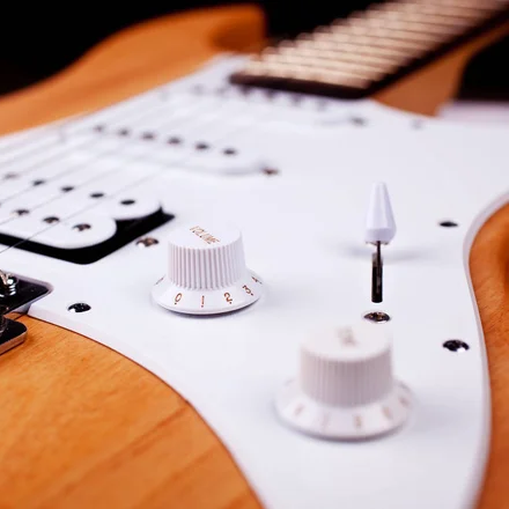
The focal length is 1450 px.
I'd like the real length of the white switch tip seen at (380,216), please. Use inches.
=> Around 0.6in, longest side.
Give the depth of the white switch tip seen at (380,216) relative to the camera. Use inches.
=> 13.5in from the camera.
